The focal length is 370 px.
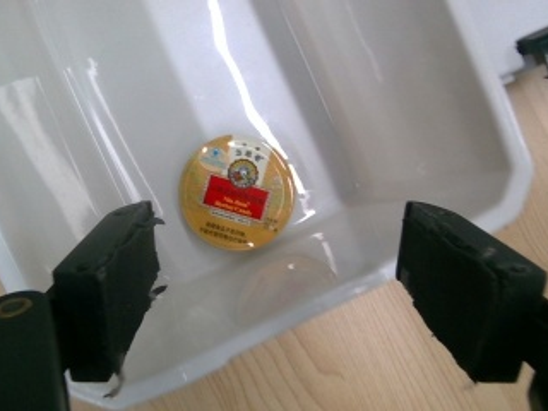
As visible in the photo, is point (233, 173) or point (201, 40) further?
point (201, 40)

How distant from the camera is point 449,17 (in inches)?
5.67

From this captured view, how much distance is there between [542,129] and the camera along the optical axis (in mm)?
276

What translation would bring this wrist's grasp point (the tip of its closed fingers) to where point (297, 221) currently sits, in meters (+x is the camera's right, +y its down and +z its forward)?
(0.014, 0.004, 0.137)

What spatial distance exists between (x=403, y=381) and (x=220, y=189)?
0.185 m

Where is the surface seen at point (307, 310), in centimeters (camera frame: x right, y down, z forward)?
(1.1, 3.5, 12.5)

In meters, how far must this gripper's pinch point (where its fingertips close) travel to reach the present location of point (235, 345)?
0.043

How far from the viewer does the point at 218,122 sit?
0.243 metres

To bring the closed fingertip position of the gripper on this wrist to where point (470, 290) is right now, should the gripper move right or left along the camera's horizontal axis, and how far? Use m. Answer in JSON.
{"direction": "right", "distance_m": 0.037}

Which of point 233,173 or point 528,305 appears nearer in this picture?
point 528,305

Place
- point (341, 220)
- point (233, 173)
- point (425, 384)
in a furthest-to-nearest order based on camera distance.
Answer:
point (425, 384), point (341, 220), point (233, 173)

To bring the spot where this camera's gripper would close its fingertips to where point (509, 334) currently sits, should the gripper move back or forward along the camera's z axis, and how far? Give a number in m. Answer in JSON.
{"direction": "back", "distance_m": 0.042}

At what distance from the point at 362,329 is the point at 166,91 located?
0.680ft

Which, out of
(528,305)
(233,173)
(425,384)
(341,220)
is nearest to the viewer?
(528,305)

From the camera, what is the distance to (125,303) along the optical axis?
76mm

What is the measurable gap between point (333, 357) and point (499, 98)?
0.190 meters

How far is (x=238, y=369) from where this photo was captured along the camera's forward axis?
0.249 m

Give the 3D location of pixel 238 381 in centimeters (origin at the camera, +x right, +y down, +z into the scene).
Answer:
(-2.4, 11.9, 25.0)

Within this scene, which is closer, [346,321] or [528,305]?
[528,305]

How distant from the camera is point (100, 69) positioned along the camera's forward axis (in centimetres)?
23.2

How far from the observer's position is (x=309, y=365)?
256 mm

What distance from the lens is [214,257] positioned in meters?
0.242

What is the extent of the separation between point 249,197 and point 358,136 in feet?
0.290

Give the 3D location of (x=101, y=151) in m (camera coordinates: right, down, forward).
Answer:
(-0.111, -0.035, 0.233)

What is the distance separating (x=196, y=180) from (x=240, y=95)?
0.069 m

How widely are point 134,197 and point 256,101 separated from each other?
10.2 cm

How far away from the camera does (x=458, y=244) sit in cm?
7.9
